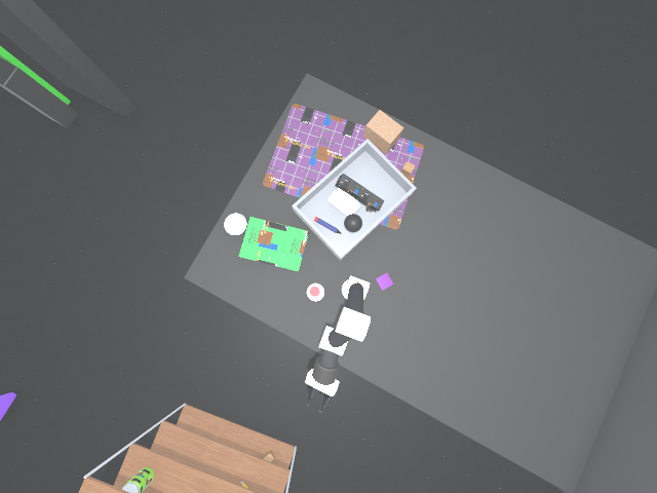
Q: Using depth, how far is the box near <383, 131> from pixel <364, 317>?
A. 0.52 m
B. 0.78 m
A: B. 0.78 m
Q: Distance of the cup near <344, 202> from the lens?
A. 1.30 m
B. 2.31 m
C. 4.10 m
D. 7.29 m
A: A. 1.30 m
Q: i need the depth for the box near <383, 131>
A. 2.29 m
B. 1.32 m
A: B. 1.32 m
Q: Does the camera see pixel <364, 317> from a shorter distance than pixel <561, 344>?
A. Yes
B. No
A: A. Yes
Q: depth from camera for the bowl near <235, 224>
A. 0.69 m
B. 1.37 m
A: B. 1.37 m
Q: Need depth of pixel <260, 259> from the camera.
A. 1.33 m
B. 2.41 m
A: A. 1.33 m
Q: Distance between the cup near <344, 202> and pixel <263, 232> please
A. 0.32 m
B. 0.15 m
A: A. 0.32 m
